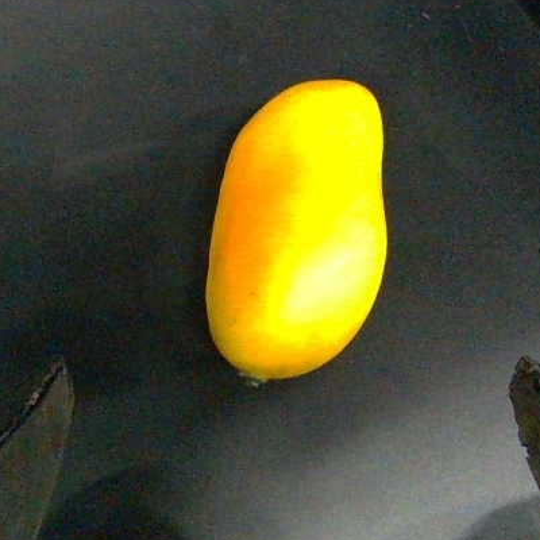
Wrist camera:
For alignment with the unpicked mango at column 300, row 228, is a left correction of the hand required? no
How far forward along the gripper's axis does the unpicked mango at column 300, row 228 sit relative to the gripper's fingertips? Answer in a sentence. The forward distance from the fingertips along the gripper's pointing direction to the unpicked mango at column 300, row 228 is 2.8 inches.
